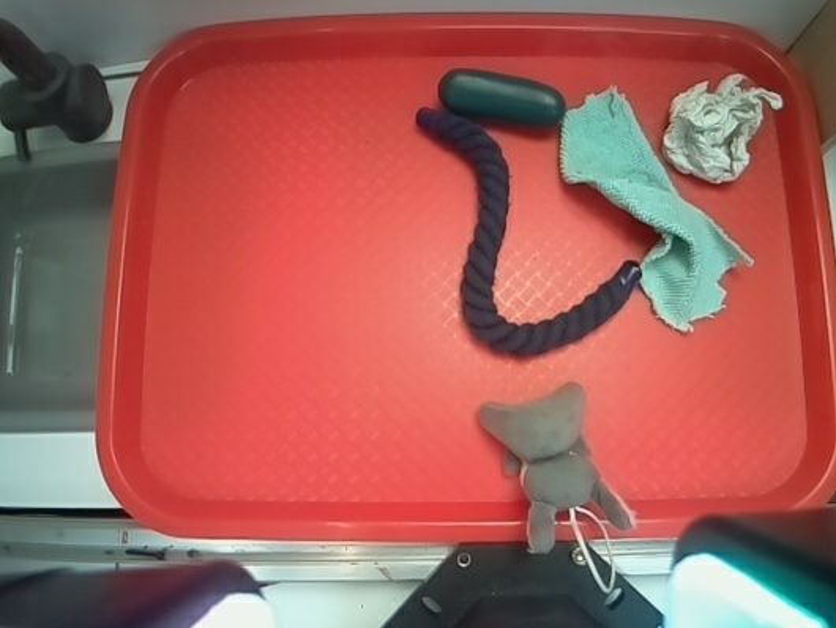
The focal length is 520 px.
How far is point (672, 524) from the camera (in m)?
0.258
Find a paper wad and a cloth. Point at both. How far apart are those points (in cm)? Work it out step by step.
Paper wad: at (720, 128), depth ≈ 28.5 cm
Cloth: at (652, 202), depth ≈ 26.4 cm
Difference across the image ≈ 7.0 cm
Depth difference = 28.5 - 26.4 = 2.1 cm
Distance = √(difference across the image² + depth difference²) = √(7.0² + 2.1²) = 7.3 cm
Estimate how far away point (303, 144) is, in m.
0.288
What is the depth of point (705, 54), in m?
0.305
